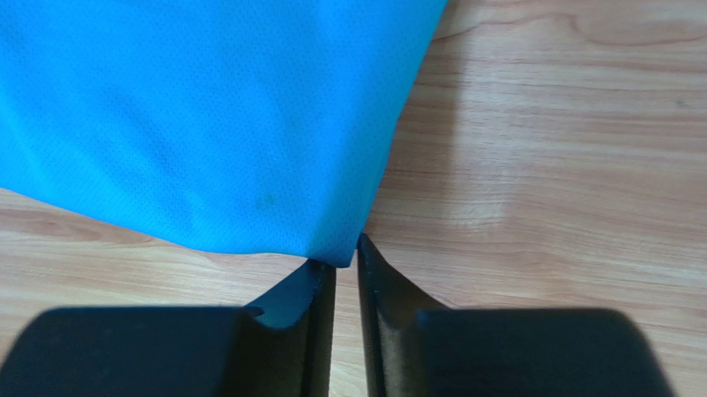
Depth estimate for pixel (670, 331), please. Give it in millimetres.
Around 149 mm.

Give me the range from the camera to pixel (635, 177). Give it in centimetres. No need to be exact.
I'd say 12 cm.

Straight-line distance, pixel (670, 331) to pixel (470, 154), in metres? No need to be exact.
It's about 0.11 m.

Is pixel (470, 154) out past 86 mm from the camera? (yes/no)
yes

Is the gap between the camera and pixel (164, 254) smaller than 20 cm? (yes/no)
yes

